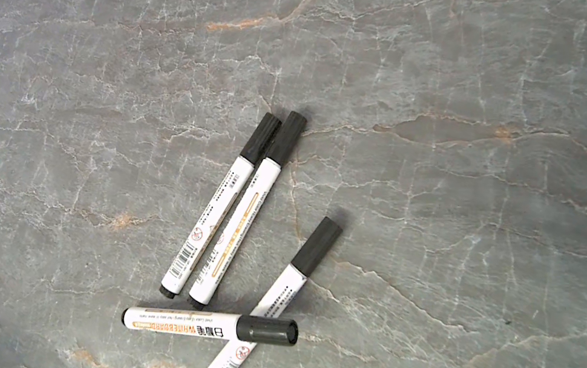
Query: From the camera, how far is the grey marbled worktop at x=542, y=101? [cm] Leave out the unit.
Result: 23
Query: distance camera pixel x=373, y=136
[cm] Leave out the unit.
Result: 26
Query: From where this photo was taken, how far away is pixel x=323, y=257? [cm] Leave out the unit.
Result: 24
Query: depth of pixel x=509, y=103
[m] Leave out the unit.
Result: 0.24
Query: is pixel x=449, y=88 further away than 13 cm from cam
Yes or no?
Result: Yes.
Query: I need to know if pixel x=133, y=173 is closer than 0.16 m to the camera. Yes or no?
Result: No.
